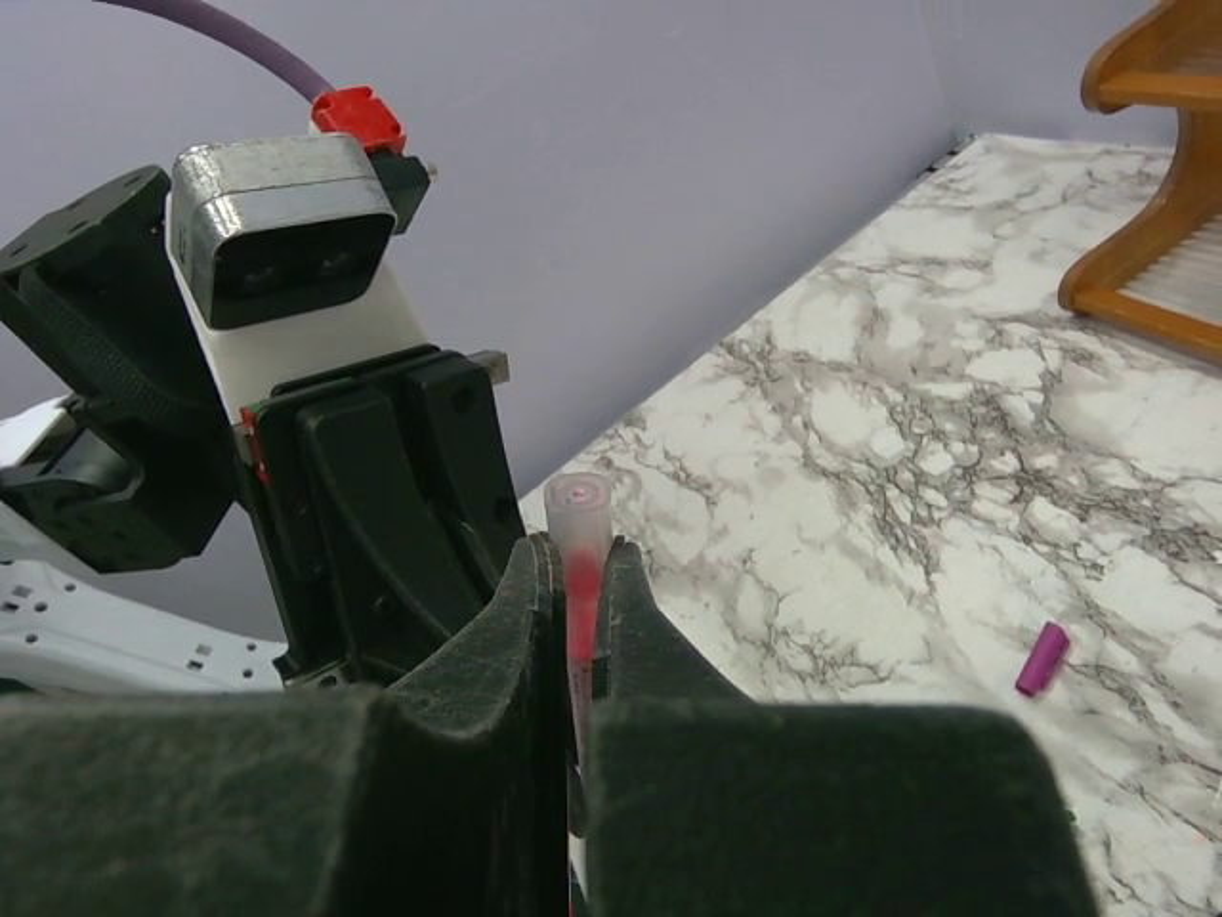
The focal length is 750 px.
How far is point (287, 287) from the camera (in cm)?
17.6
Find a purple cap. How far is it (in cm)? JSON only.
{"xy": [1051, 650], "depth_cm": 39.9}
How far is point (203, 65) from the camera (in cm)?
53.8
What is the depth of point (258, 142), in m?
0.160
